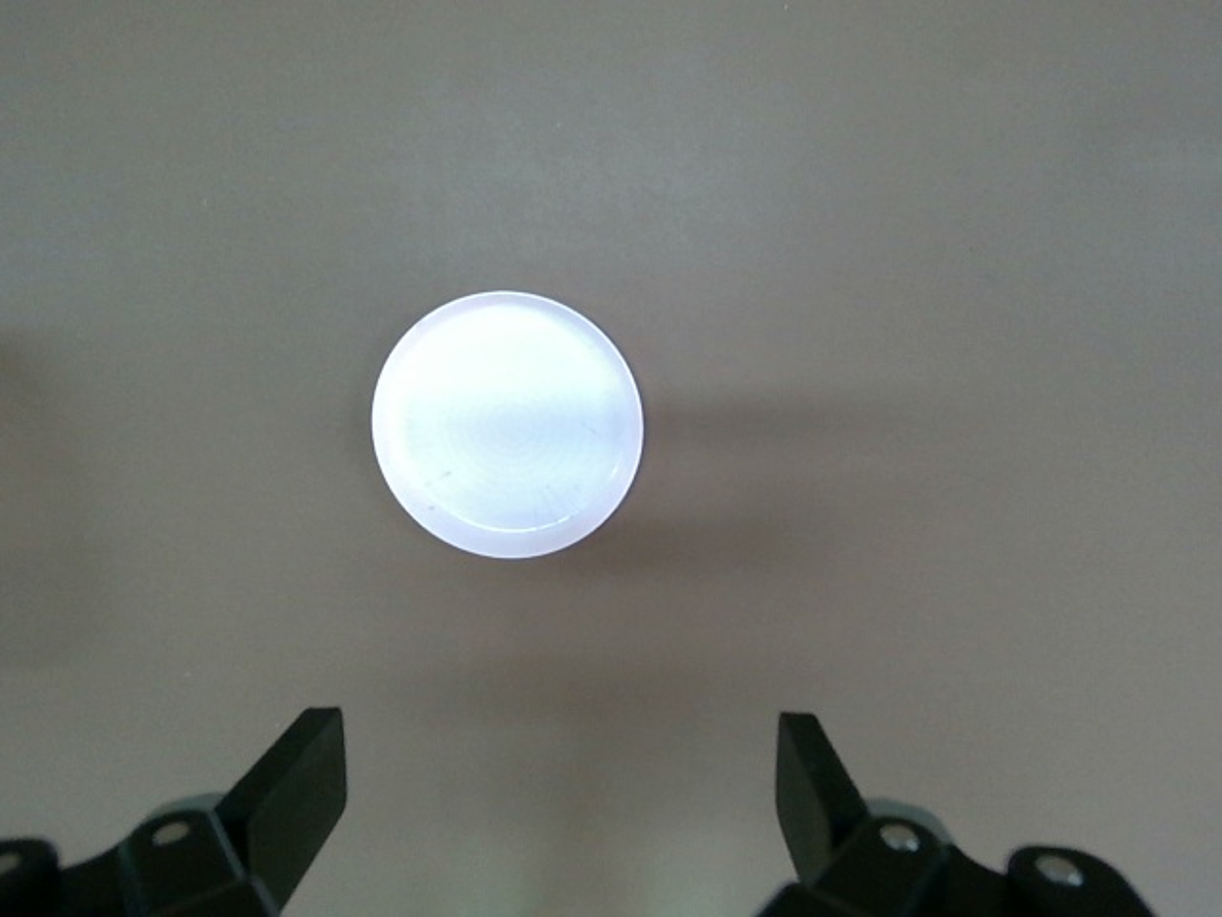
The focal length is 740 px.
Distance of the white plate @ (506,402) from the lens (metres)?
Around 0.518 metres
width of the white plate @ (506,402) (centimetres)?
Around 18.5 centimetres
